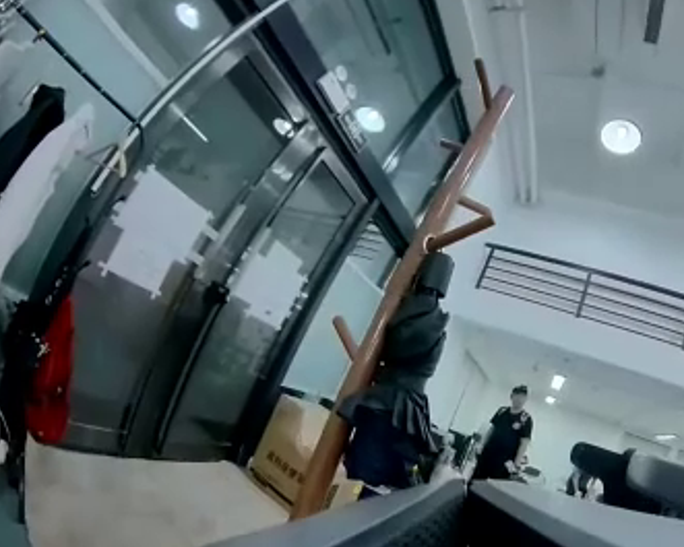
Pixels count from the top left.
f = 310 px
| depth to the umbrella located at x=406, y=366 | 0.315 m |
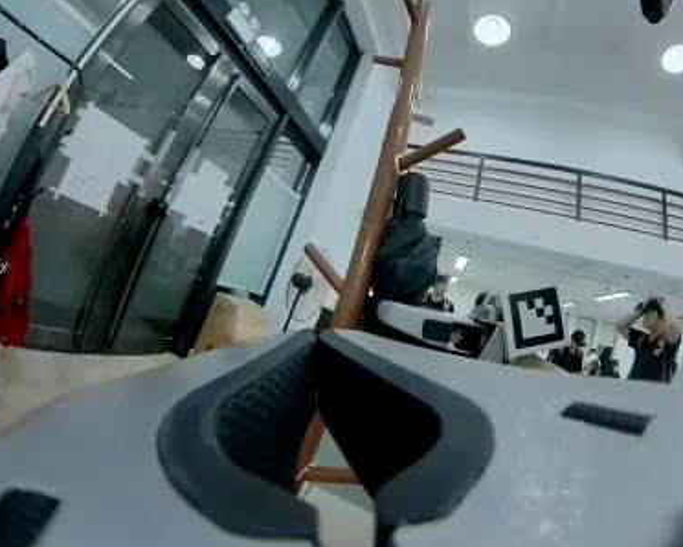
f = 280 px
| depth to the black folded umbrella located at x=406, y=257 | 0.285 m |
